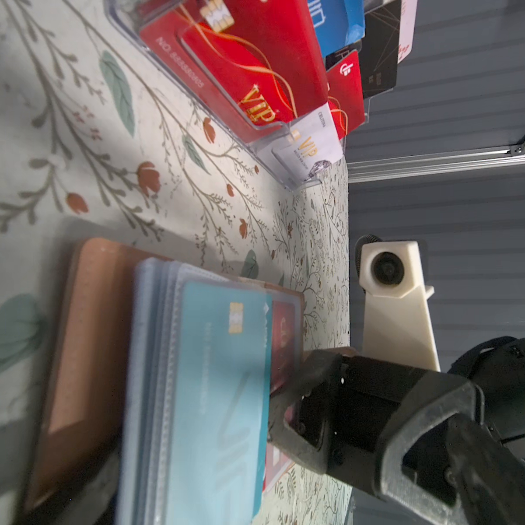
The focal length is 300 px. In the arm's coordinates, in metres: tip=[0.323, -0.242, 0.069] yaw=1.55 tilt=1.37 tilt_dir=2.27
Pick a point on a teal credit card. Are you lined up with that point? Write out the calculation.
Teal credit card: at (204, 478)
Going straight down, the gripper lands at: (202, 426)
Error right in the image ≈ 0.003 m
Error up in the image ≈ -0.016 m
Image right, in the arm's axes = (cos(yaw), sin(yaw)) = (cos(1.55), sin(1.55)) = (0.021, 1.000)
Image up, in the arm's axes = (-sin(yaw), cos(yaw)) = (-1.000, 0.021)
Move = error right * image right + error up * image up = 0.003 * (0.021, 1.000) + (-0.016) * (-1.000, 0.021) = (0.016, 0.003) m
Goal = tip + move = (0.323, -0.242) + (0.016, 0.003) = (0.339, -0.239) m
Distance to move = sqrt(0.016^2 + 0.003^2) = 0.016 m
Lined up (within 0.02 m)? 0.016 < 0.02, so yes
